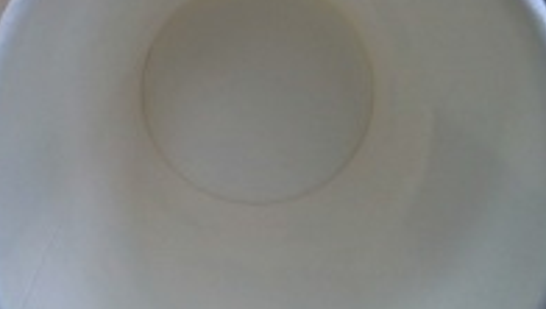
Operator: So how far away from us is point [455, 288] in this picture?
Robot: 91 millimetres
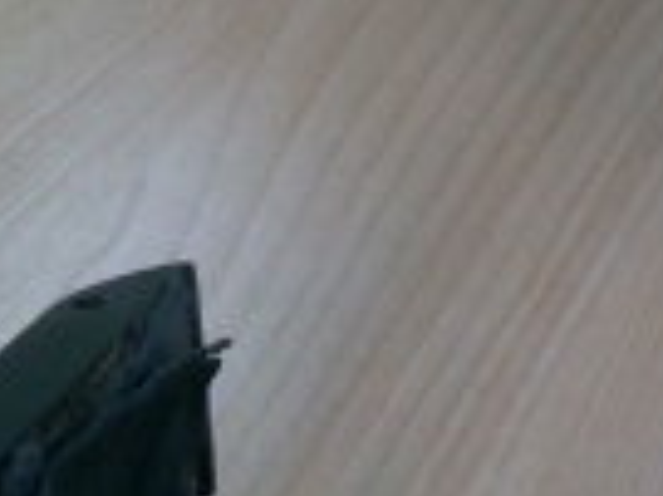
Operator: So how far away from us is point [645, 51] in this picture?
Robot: 220 millimetres
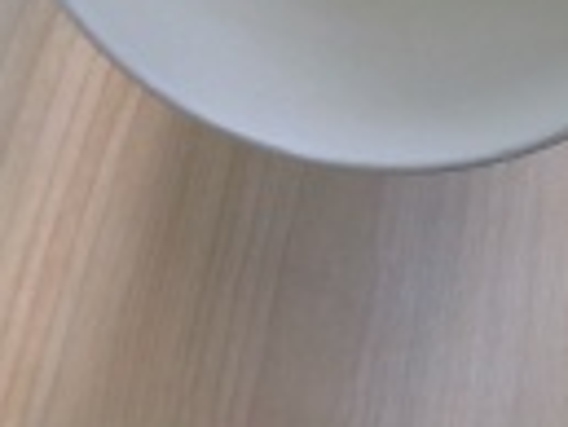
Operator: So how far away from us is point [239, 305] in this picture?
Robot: 207 millimetres
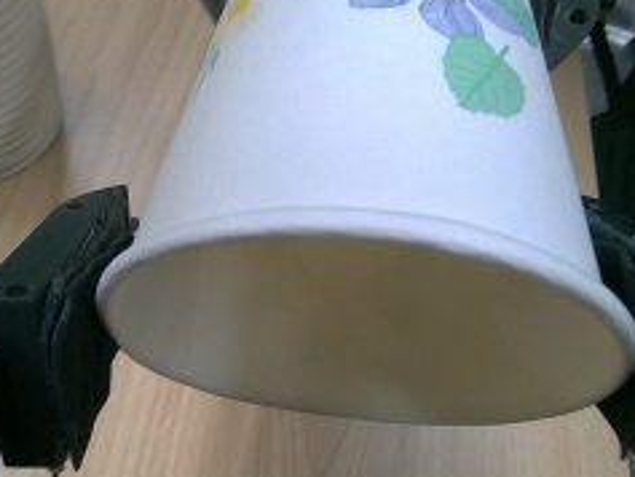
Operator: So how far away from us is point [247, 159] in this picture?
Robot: 58 millimetres
